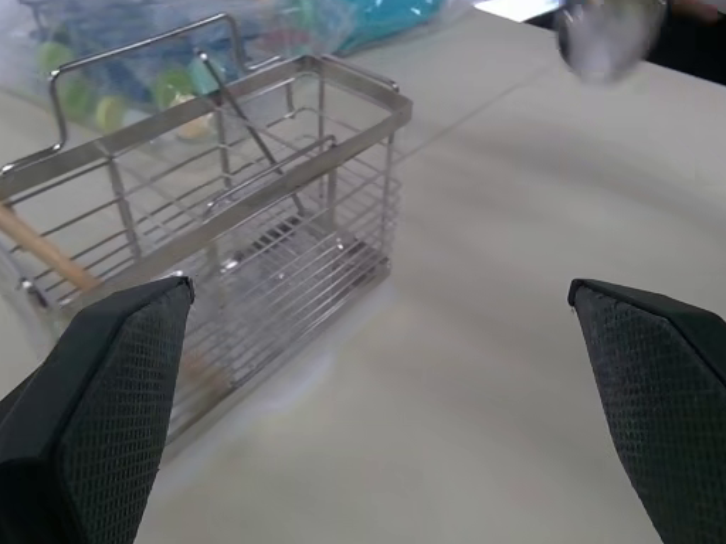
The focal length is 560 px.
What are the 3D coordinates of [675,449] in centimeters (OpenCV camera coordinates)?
(4.1, 2.4, 7.7)

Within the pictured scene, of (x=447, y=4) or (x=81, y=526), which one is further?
(x=447, y=4)

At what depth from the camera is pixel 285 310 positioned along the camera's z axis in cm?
33.7

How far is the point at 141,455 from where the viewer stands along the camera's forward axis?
0.076m

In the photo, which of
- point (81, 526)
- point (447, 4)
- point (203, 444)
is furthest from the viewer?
point (447, 4)

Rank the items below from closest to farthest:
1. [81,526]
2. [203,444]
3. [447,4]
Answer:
[81,526]
[203,444]
[447,4]

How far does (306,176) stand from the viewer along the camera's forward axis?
0.252 metres

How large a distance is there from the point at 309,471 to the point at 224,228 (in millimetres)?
138

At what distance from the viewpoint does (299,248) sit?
333 mm

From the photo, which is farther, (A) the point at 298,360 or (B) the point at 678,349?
(A) the point at 298,360

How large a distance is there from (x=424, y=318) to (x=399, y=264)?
50 millimetres

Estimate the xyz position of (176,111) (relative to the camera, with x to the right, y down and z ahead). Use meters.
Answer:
(-0.096, -0.083, 0.282)

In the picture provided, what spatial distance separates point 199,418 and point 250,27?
38.6 centimetres

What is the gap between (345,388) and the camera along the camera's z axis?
0.325 metres

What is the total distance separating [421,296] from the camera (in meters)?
0.377

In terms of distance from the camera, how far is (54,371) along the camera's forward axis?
2.52 inches

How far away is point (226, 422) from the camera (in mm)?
305

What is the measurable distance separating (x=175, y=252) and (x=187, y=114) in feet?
0.339

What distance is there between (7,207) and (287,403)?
6.81 inches

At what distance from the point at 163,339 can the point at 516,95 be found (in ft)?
1.922

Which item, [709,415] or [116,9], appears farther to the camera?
[116,9]

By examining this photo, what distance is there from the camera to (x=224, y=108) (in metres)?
0.302

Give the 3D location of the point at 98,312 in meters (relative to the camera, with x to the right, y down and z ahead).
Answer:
(-0.037, 0.006, 0.076)
